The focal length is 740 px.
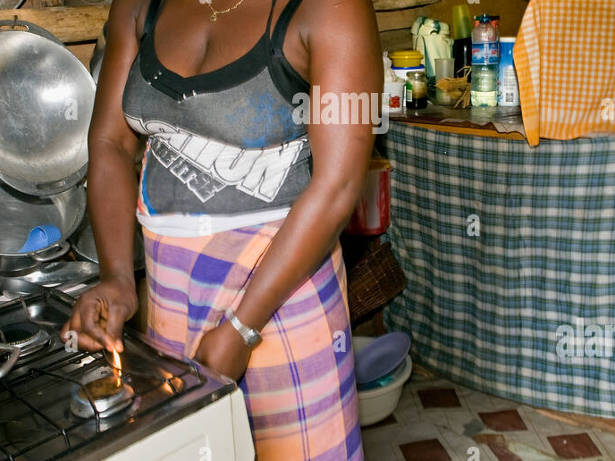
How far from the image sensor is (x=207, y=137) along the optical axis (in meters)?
1.38

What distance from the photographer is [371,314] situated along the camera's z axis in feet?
11.2

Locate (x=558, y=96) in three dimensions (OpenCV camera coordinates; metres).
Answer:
(0.98, -0.52, 2.81)

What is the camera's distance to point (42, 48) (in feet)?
7.15

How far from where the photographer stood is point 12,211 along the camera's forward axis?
7.56 ft

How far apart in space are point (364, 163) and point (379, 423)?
2.05 meters

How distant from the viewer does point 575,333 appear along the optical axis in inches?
117

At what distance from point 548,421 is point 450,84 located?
1558 millimetres

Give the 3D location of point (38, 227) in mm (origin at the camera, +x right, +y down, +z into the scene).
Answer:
(-805, -14, 2273)

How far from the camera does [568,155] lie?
9.20ft

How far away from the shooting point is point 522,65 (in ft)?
9.30

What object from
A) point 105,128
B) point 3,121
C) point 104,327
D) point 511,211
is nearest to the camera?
point 104,327

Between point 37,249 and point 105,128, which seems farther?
point 37,249

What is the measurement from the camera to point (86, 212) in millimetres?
2339

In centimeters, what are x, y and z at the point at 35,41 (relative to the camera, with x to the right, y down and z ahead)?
(-80, -56, 218)

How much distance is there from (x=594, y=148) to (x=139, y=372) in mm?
2125

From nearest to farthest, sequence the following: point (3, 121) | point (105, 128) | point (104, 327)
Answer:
point (104, 327), point (105, 128), point (3, 121)

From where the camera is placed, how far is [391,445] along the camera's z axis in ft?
10.0

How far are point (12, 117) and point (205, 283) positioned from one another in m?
1.06

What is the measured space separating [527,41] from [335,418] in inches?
75.6

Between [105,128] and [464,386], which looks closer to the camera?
[105,128]

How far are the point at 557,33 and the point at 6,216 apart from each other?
207 cm

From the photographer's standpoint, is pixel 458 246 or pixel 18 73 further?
pixel 458 246
